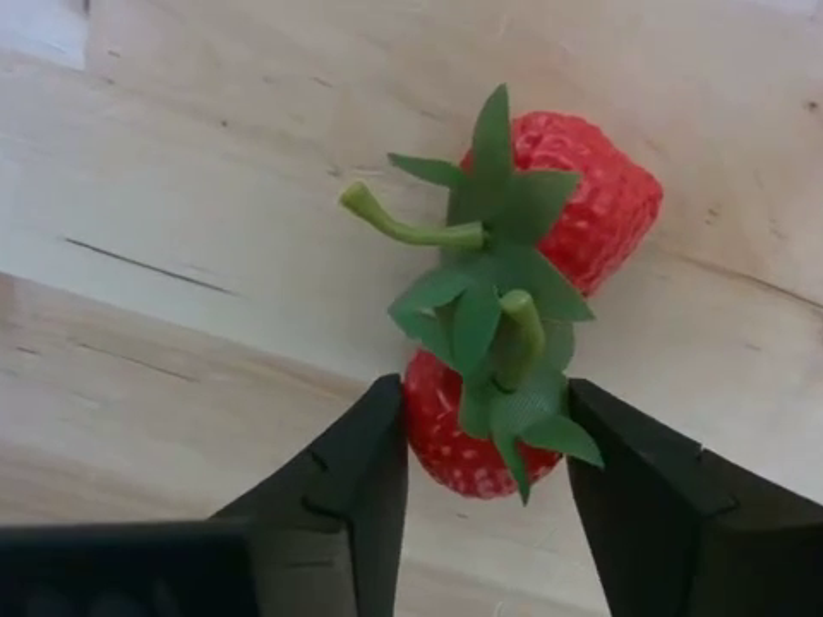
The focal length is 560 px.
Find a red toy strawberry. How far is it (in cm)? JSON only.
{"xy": [549, 194], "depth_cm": 7.8}
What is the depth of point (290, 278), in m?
0.116
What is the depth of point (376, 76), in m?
0.101
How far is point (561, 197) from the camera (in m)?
0.077
